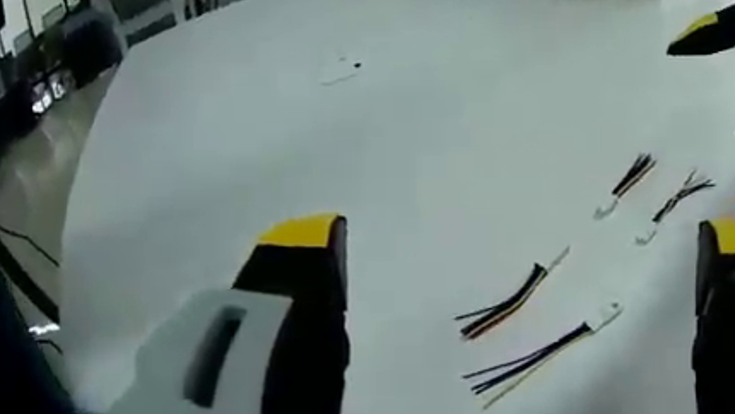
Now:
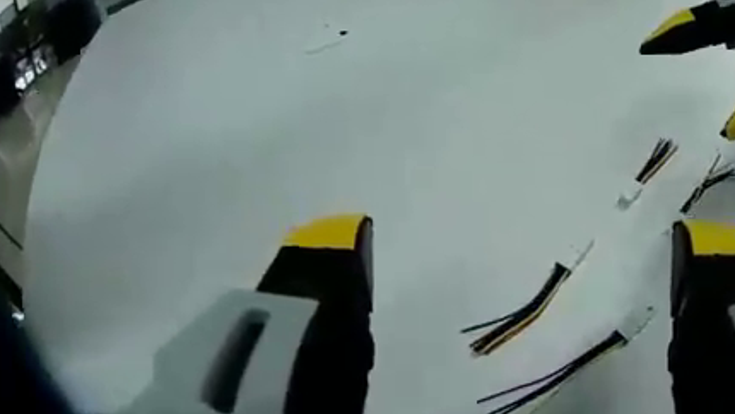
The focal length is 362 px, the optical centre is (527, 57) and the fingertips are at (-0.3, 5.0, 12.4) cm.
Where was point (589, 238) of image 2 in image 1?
[565, 244]
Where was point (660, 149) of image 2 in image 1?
[639, 164]
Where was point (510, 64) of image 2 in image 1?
[508, 88]
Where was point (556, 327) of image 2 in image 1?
[533, 318]
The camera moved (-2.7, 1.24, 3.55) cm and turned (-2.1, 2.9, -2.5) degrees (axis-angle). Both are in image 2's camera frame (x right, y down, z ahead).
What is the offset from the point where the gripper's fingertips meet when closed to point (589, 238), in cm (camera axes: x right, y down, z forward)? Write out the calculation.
Match in image 1: (565, 244)
Lens distortion: large, but it has little effect on this depth
Corrected for the turn = (565, 244) rotated by (2.1, -2.9, 2.5) degrees = (538, 228)
Parallax in x = 538 - 589 = -51 px
Pixels from centre = 538 - 527 = 11 px
Depth = (focal length * move right - pixels from centre * move ahead) / parallax = (362 * (-2.7) - 11 * 3.55) / (-51) = (-977.4 - 39.05) / (-51) = -1016.45 / (-51) = 19.9 cm
Right of the camera ≈ 3.8 cm
Down from the camera ≈ 11.0 cm
From the fingertips = (right, down, depth) - fingertips = (3.8, 11.0, 19.9) - (-0.3, 5.0, 12.4) = (4.1, 6.0, 7.5) cm
Would closing now pinch that exact spot? no
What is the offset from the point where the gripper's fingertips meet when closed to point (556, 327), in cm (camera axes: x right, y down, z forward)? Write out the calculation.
Match in image 1: (533, 318)
Lens distortion: too large to triangulate
Depth by eye ≈ 14.7 cm
Right of the camera ≈ 1.5 cm
Down from the camera ≈ 13.8 cm
From the fingertips = (right, down, depth) - fingertips = (1.5, 13.8, 14.7) - (-0.3, 5.0, 12.4) = (1.8, 8.8, 2.3) cm
Would closing now pinch that exact spot? no
